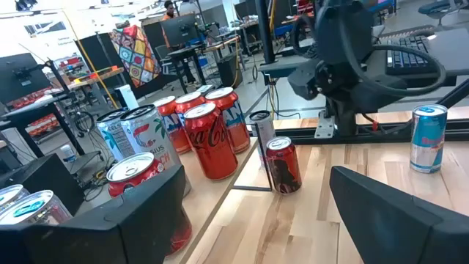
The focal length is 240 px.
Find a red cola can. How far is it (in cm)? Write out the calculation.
Location: (206, 128)
Opposite edges: (193, 147), (228, 136)
Span in pixels = sqrt((228 - 193)^2 + (147 - 136)^2) = 37 px
True span ≈ 6.0 cm
Depth = focal length * true span / span in pixels = 240 * 6.0 / 37 = 38.9 cm
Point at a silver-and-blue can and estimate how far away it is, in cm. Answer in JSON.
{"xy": [429, 114], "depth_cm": 44.0}
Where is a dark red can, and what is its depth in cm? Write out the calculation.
Location: (223, 96)
Opposite edges: (217, 89), (248, 146)
Span in pixels = sqrt((248 - 217)^2 + (146 - 89)^2) = 65 px
True span ≈ 12.9 cm
Depth = focal length * true span / span in pixels = 240 * 12.9 / 65 = 47.6 cm
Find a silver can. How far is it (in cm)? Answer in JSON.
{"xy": [39, 209], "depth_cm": 21.5}
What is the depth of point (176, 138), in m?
0.519
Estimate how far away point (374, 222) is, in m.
0.077
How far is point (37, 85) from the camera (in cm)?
268.5
